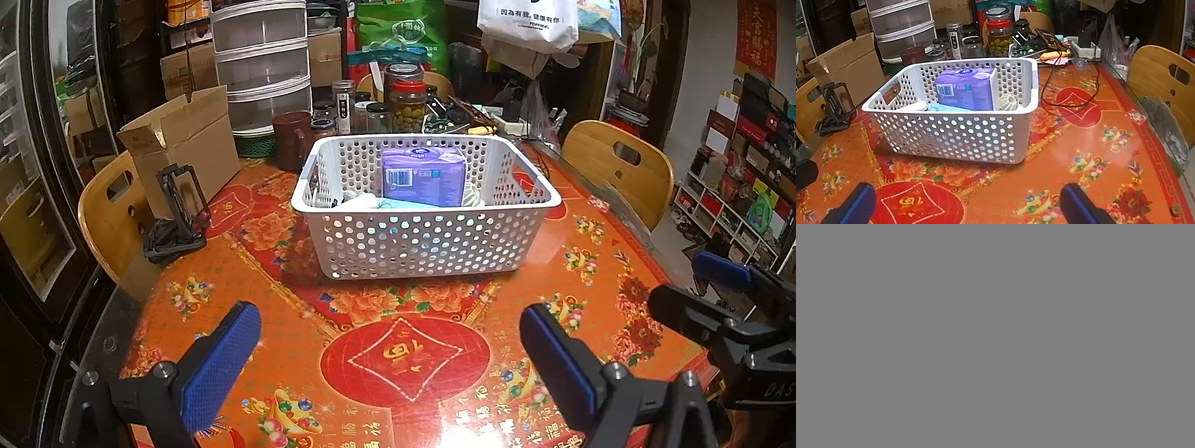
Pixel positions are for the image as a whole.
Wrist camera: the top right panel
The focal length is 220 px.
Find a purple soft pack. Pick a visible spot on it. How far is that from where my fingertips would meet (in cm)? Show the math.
Where the fingertips would meet: at (969, 181), depth ≈ 12.9 cm
Purple soft pack: at (965, 90), depth ≈ 42.9 cm
Forward = object depth − fingertip depth = 42.9 − 12.9 = 30.0 cm
Right of the fingertips ≈ -0.6 cm
Down from the fingertips ≈ -9.7 cm
Distance = √(forward² + right² + down²) = √(30.0² + (-0.6)² + (-9.7)²) = 31.5 cm
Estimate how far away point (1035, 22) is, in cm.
102.5
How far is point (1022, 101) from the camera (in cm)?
48.3
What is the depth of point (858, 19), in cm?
110.5
